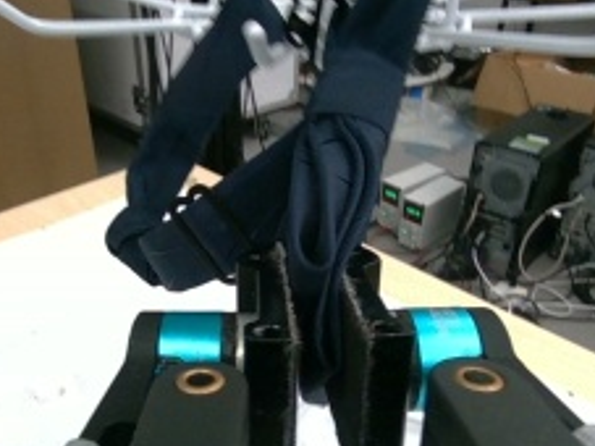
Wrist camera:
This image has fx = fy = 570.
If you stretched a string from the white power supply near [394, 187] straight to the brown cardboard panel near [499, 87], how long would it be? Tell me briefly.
About 1170 mm apart.
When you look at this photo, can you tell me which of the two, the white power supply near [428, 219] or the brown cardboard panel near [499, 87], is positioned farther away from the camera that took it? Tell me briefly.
I think the brown cardboard panel.
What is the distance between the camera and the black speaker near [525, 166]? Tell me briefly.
It's roughly 1397 mm from the lens.
